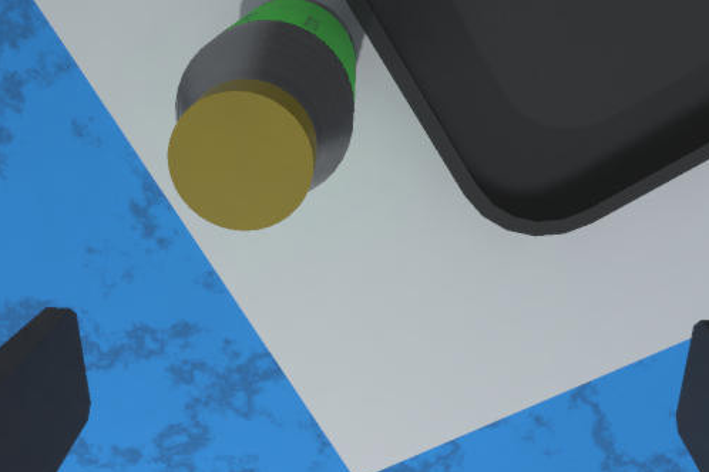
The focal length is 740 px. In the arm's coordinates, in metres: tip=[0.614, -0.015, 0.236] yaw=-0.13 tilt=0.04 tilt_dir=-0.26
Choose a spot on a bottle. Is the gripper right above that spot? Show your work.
Bottle: at (258, 117)
Spot straight below the gripper: (369, 89)
Gap right in the picture ≈ -0.024 m
Gap up in the picture ≈ 0.021 m, after correcting for the viewing angle (in raw pixels, the point is below the landing spot)
Picture right, in the arm's axes = (cos(yaw), sin(yaw)) = (cos(-0.13), sin(-0.13)) = (0.992, -0.130)
Picture up, in the arm's axes = (-sin(yaw), cos(yaw)) = (0.130, 0.992)
Move = gap right × picture right + gap up × picture up = -0.024 × (0.992, -0.130) + 0.021 × (0.130, 0.992) = (-0.021, 0.024) m
Goal = tip + move = (0.614, -0.015) + (-0.021, 0.024) = (0.593, 0.009) m
Distance to move = √((-0.021)² + 0.024²) = 0.032 m
Lined up (within 0.02 m)? 0.032 ≥ 0.02, so no
